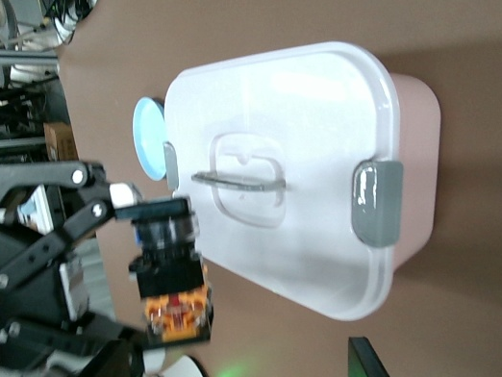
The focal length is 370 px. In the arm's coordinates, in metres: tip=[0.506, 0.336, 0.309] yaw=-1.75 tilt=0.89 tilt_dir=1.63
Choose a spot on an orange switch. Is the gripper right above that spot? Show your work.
Orange switch: at (173, 272)
Going straight down, the gripper lands at: (497, 206)
Gap right in the picture ≈ -0.038 m
Gap up in the picture ≈ 0.025 m, ignoring height (the point only appears below the landing spot because of the viewpoint)
Picture right, in the arm's axes = (cos(yaw), sin(yaw)) = (cos(-1.75), sin(-1.75)) = (-0.178, -0.984)
Picture up, in the arm's axes = (-sin(yaw), cos(yaw)) = (0.984, -0.178)
Move = gap right * picture right + gap up * picture up = -0.038 * (-0.178, -0.984) + 0.025 * (0.984, -0.178) = (0.031, 0.033) m
New position = tip + move = (0.506, 0.336) + (0.031, 0.033) = (0.537, 0.369) m
Distance to move = sqrt(0.031^2 + 0.033^2) = 0.045 m
Lined up (within 0.02 m)? 0.045 >= 0.02, so no
